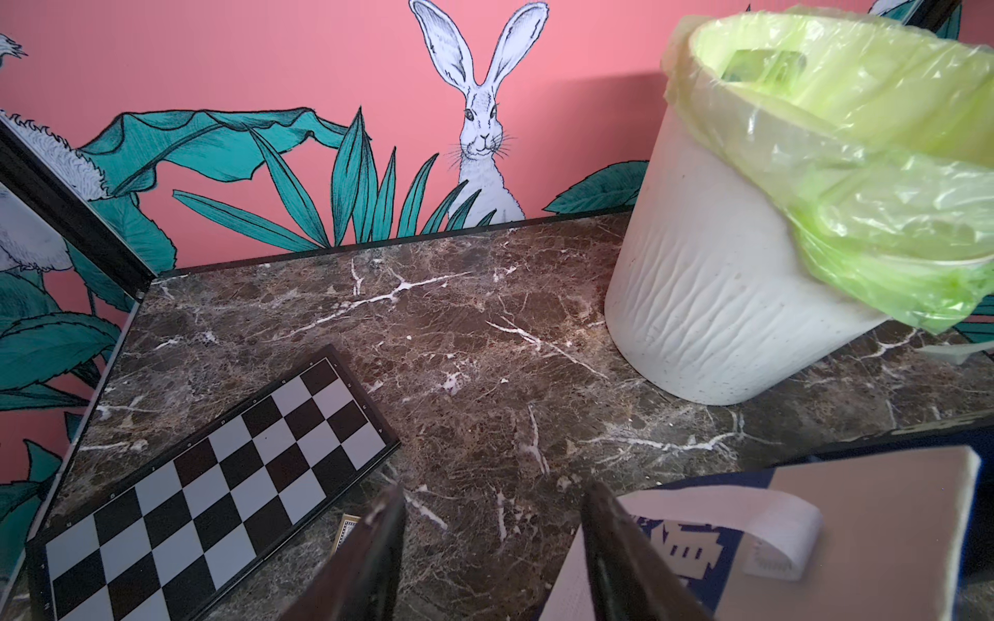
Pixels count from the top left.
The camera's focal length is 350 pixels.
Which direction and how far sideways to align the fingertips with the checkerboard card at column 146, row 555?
Left: 0.286 meters
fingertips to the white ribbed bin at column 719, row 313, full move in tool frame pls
Right: 0.203 meters, down: 0.058 meters, forward: 0.205 meters
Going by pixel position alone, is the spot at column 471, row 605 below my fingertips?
Yes
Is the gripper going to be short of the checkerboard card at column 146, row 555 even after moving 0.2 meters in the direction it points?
No
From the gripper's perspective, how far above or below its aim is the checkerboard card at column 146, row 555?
Down: 0.222 meters
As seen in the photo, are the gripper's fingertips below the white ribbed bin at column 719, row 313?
Yes
